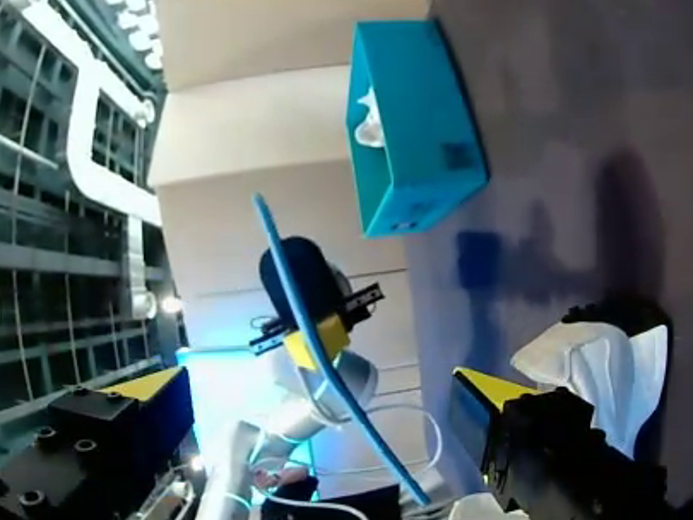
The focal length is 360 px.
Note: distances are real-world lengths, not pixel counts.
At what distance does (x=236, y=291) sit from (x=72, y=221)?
414.8 cm

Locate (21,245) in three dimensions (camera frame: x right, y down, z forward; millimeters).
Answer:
(-4142, -127, 3216)

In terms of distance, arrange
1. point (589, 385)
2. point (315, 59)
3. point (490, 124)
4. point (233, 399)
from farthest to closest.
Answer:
point (315, 59) → point (233, 399) → point (490, 124) → point (589, 385)

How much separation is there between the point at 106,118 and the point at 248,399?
548.7 centimetres

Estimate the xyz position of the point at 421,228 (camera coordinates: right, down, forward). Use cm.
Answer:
(16.2, -6.7, 76.1)

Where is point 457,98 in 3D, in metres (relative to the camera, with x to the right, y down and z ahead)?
(0.169, -0.238, 0.482)

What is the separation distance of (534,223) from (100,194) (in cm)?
549.5

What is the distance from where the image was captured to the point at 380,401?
2.158 metres

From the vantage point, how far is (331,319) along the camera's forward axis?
0.279 metres

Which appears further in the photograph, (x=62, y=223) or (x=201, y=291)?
(x=62, y=223)

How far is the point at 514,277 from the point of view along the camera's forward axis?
0.439 m

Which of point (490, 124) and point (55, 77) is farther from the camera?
point (55, 77)

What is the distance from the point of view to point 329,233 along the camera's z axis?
1976mm

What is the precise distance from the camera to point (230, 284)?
2.017 meters

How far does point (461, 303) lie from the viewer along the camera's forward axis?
0.643 metres

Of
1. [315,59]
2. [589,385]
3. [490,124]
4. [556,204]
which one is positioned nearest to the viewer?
[589,385]

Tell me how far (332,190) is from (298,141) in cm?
32.0

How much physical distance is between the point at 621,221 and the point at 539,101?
0.158 meters

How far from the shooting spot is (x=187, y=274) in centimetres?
196.3

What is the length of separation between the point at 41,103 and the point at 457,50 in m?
5.414

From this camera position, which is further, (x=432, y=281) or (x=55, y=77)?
(x=55, y=77)

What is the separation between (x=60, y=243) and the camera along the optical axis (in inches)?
159.44

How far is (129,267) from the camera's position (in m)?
5.297
